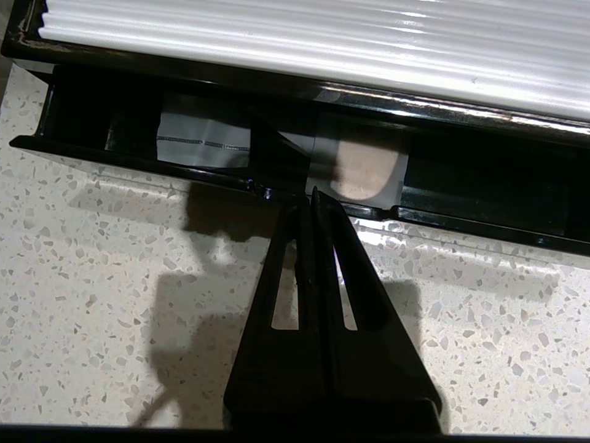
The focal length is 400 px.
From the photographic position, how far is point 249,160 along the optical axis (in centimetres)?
15.4

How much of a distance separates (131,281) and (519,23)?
171 mm

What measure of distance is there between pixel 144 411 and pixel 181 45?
0.150m

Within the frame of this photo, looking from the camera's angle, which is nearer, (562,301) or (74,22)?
(74,22)

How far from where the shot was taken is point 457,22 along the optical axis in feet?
0.376

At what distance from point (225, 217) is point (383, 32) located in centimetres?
10.0

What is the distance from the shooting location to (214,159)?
15.8cm

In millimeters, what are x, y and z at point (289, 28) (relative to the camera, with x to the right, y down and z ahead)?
(-2, -56, 116)

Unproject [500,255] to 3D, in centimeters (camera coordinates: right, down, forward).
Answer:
(8.7, 1.4, 17.3)

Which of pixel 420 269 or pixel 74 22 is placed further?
pixel 420 269

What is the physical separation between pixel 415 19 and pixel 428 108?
26 millimetres

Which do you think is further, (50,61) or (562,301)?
(562,301)

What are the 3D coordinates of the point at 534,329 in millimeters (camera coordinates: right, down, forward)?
(99, 45, 169)

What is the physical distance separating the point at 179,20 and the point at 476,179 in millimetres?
124

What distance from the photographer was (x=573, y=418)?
0.540ft

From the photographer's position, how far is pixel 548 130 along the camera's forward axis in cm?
11.0

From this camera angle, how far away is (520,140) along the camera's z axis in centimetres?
11.3

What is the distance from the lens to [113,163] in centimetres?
12.6

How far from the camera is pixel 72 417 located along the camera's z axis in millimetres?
173

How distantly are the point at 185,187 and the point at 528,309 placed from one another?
157 millimetres

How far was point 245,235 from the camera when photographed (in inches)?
7.01
